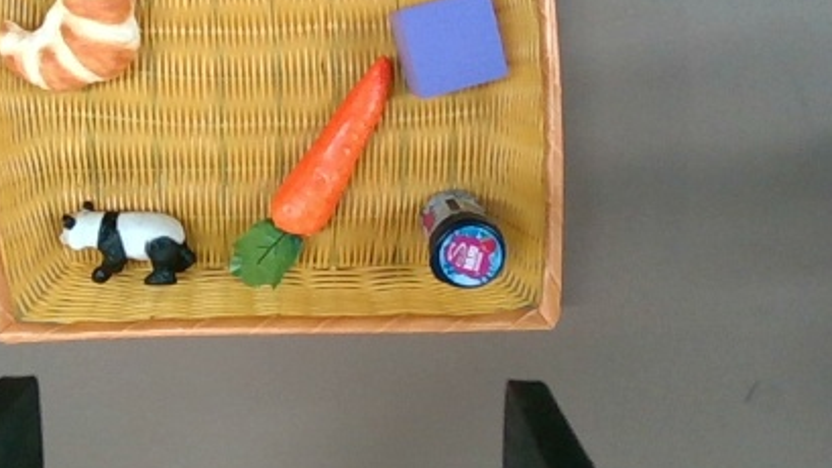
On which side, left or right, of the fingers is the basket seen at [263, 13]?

left

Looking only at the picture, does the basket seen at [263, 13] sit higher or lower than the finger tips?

higher

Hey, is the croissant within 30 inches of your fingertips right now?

yes

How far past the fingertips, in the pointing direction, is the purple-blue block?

~14.2 inches

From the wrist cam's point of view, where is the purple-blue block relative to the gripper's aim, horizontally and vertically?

3.6 inches to the right; 3.6 inches up

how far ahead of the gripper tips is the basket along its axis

~16.7 inches

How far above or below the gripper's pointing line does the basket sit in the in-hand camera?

4.3 inches up

